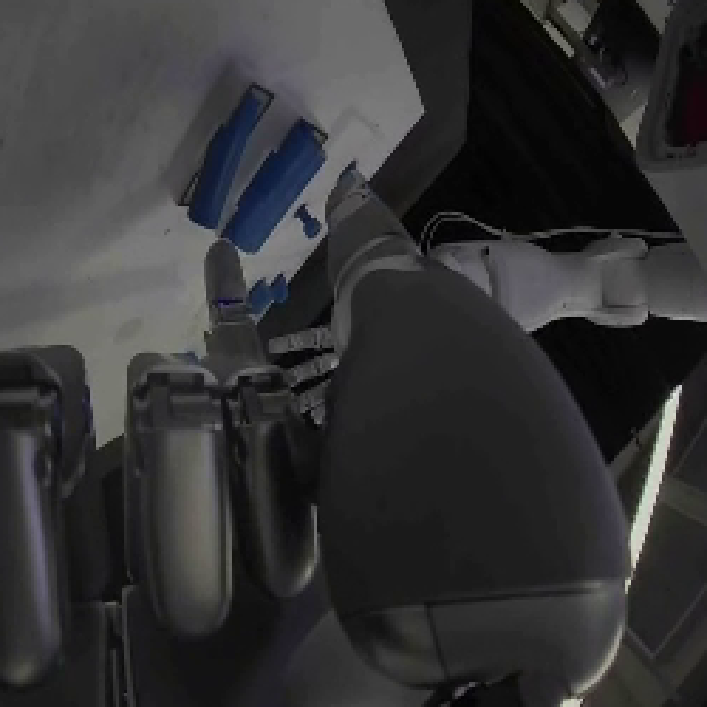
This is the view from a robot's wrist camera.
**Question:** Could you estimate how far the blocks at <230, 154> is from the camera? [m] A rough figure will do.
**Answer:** 0.14 metres

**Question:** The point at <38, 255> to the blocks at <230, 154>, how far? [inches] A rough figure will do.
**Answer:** 3 inches

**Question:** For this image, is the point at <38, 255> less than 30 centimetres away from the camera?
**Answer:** yes

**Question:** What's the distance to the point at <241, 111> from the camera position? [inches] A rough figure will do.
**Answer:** 5 inches

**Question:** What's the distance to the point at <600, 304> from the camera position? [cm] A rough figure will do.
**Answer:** 54 centimetres

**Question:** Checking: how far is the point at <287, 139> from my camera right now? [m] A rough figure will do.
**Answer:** 0.17 metres

